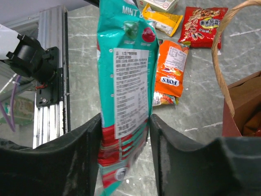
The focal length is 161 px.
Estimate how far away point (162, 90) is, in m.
0.381
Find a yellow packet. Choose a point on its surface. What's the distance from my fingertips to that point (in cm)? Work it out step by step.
Where the fingertips would meet: pixel (130, 115), depth ~ 14.9 cm
Yellow packet: pixel (163, 18), depth ~ 46.5 cm
Forward = object depth - fingertip depth = 46.5 - 14.9 = 31.6 cm
Right of the fingertips ~ 9.0 cm
Down from the fingertips ~ -24.5 cm
Total distance = sqrt(forward**2 + right**2 + down**2) = sqrt(31.6**2 + 9.0**2 + (-24.5)**2) = 41.0 cm
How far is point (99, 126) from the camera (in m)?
0.122
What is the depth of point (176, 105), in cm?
40.1
